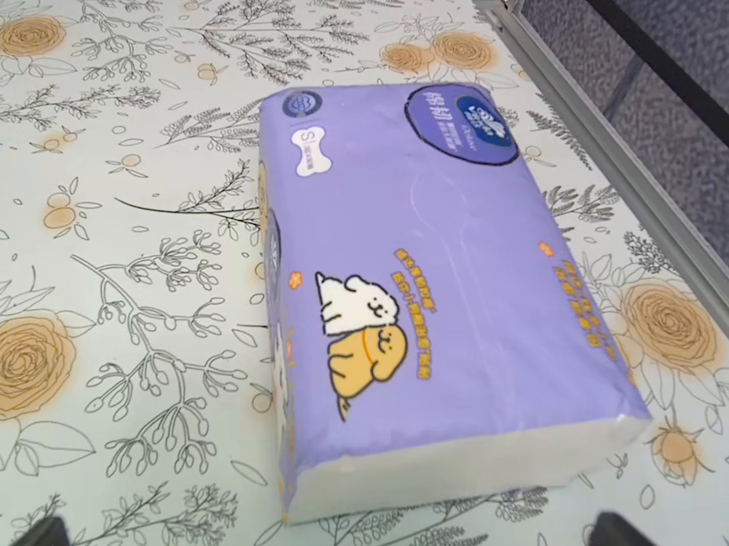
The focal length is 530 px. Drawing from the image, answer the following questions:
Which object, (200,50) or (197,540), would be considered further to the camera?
(200,50)

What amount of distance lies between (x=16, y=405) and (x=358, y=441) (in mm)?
126

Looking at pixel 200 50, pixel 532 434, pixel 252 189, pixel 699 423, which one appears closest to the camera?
pixel 532 434

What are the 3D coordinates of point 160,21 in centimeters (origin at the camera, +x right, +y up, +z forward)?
(-12.9, 14.8, 31.5)

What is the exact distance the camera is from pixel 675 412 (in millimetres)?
215

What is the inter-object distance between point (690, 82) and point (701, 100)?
0.52 inches

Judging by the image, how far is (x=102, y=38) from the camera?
297 millimetres

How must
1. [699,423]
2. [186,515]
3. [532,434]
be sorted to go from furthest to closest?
[699,423], [186,515], [532,434]

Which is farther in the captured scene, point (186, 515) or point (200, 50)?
point (200, 50)

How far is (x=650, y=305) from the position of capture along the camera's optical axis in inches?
9.58

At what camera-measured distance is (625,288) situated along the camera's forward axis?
0.246 metres

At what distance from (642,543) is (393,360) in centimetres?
6.6

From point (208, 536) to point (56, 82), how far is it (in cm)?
23.6

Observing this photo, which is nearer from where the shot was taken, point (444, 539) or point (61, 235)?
point (444, 539)

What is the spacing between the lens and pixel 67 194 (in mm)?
229

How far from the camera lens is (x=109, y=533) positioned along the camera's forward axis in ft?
0.525

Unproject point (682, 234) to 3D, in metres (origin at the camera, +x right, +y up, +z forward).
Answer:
(0.174, 0.021, 0.307)

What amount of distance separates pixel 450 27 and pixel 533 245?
0.235 metres

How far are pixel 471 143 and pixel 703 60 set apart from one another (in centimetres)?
22.2

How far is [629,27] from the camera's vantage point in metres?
0.368

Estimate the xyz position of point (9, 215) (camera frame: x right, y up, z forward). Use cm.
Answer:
(-15.6, 2.4, 21.9)

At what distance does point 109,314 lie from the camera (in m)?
0.200

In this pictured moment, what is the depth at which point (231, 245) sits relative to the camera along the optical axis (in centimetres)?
22.7
